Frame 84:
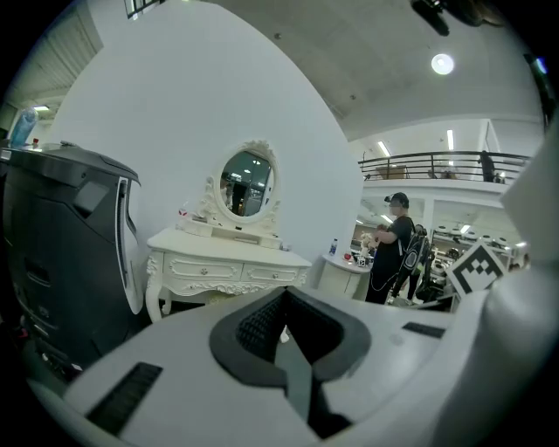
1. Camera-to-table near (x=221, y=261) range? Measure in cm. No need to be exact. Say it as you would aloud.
sixty-two centimetres
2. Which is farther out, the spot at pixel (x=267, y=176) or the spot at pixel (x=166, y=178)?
the spot at pixel (x=267, y=176)
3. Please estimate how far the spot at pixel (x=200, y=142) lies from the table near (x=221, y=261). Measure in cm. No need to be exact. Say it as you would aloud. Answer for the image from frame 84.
eighty-two centimetres
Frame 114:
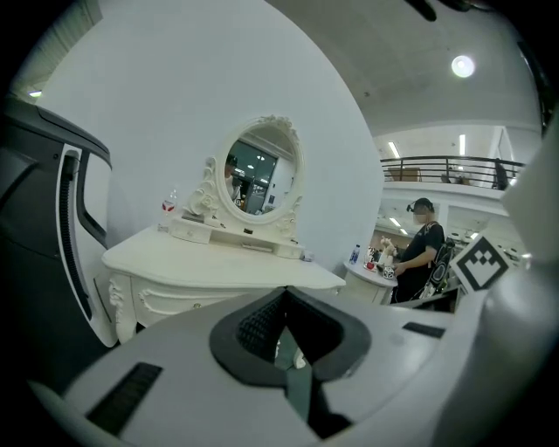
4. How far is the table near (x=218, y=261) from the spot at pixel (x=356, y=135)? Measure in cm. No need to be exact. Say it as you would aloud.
one hundred fifty-nine centimetres
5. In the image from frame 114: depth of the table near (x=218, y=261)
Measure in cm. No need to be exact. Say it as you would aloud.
forty-five centimetres
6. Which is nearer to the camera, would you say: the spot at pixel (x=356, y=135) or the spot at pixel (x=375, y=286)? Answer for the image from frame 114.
the spot at pixel (x=375, y=286)
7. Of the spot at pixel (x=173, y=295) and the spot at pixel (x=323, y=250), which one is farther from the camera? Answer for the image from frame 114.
the spot at pixel (x=323, y=250)
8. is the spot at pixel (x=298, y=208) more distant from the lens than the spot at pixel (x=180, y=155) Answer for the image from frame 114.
yes
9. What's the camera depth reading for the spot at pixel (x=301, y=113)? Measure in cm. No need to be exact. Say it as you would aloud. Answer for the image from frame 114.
seventy-seven centimetres
